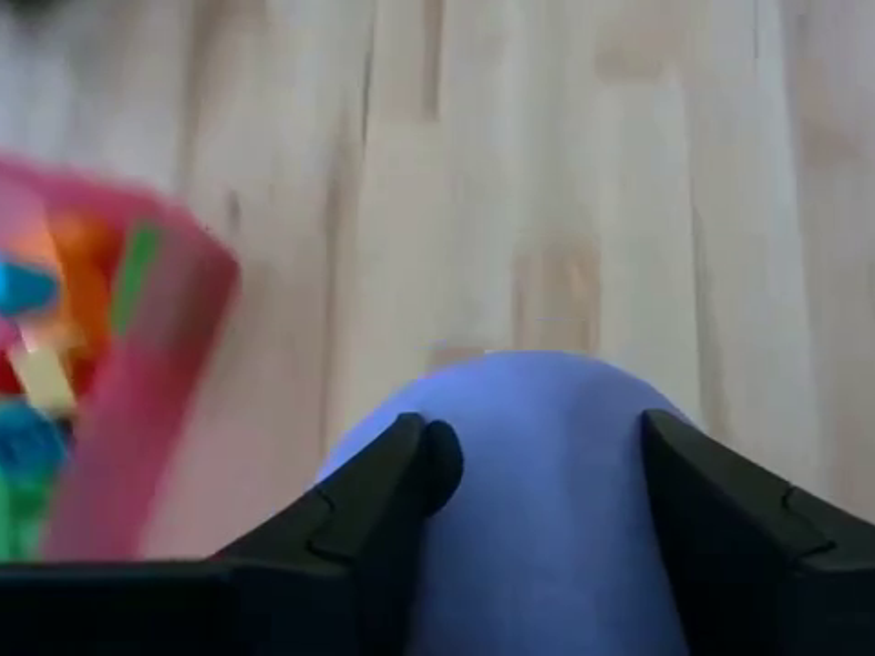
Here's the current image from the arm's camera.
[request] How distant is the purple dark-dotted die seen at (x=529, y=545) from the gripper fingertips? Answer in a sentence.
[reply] Right now, the purple dark-dotted die seen at (x=529, y=545) is 1.1 inches from the gripper tips.
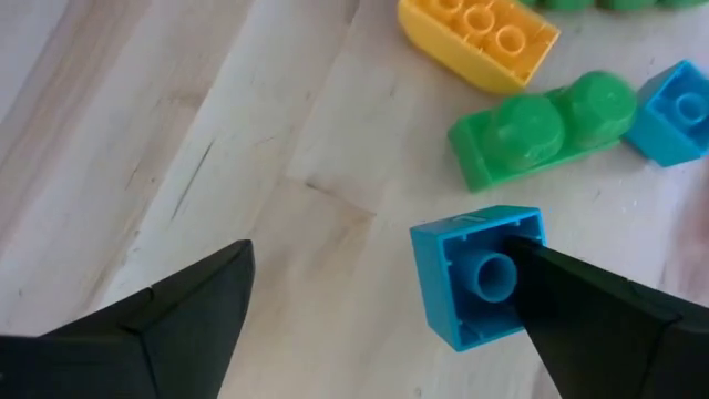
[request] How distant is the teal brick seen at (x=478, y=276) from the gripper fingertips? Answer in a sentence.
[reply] Right now, the teal brick seen at (x=478, y=276) is 1.0 inches from the gripper tips.
